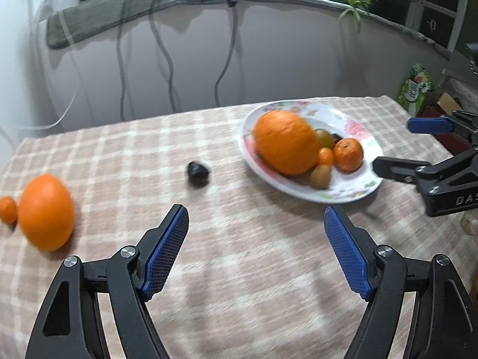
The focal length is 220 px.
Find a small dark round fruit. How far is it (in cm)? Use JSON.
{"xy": [197, 174], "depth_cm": 21.6}
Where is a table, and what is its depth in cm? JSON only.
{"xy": [225, 269], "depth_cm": 16.0}
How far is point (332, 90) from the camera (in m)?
0.644
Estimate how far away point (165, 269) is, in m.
0.078
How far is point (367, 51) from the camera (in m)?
0.583
